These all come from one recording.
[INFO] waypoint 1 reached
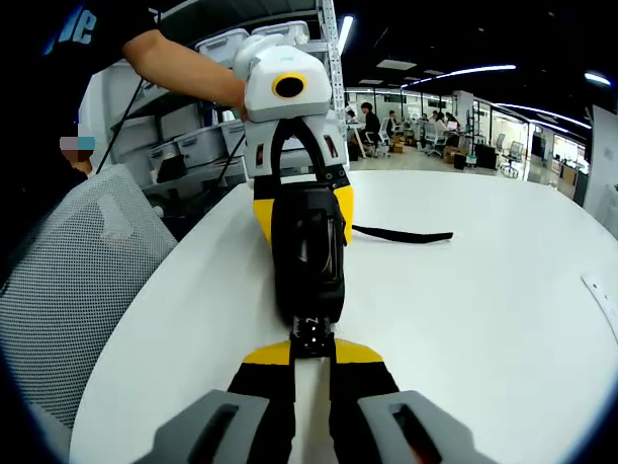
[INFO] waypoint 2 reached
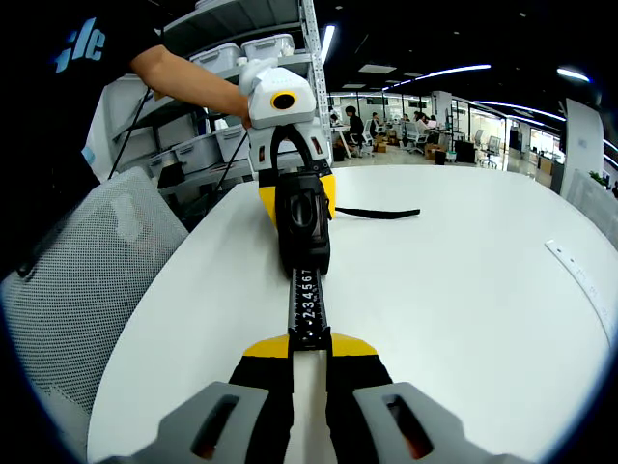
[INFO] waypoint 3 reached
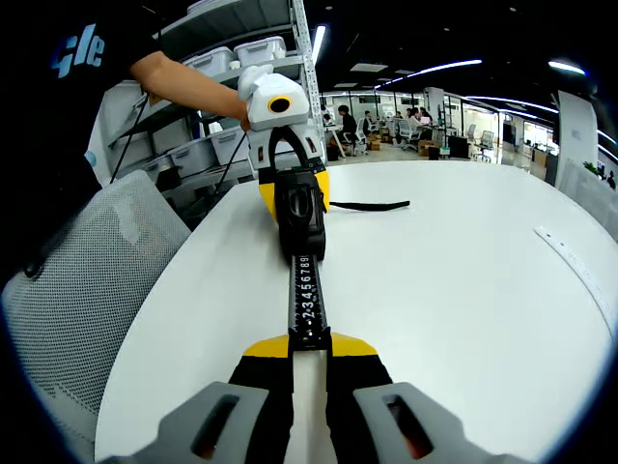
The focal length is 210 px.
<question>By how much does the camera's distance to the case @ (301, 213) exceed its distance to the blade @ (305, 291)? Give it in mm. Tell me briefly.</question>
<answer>I'd say 32 mm.</answer>
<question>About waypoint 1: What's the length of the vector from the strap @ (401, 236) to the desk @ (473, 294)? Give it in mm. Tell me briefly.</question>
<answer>About 103 mm apart.</answer>
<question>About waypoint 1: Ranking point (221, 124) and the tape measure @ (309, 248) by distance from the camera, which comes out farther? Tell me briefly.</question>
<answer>Point (221, 124) is more distant.</answer>
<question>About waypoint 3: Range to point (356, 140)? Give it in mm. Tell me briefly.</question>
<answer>Around 4054 mm.</answer>
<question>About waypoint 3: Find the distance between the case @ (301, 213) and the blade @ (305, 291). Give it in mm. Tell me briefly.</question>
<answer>Around 70 mm.</answer>
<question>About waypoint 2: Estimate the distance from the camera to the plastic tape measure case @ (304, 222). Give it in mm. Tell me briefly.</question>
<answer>Estimated at 170 mm.</answer>
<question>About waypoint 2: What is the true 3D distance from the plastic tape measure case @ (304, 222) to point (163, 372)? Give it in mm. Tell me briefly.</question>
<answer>Just about 179 mm.</answer>
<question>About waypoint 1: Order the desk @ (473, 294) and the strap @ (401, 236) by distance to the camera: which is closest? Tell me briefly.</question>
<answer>The desk, it seems.</answer>
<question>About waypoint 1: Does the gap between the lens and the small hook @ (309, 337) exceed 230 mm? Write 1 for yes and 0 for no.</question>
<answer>0</answer>
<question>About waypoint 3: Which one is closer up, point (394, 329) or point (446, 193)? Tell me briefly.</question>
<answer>It's point (394, 329).</answer>
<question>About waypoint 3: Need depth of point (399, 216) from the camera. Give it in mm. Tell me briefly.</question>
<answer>265 mm, roughly.</answer>
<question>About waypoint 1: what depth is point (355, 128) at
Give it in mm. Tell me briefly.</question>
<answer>Around 3786 mm.</answer>
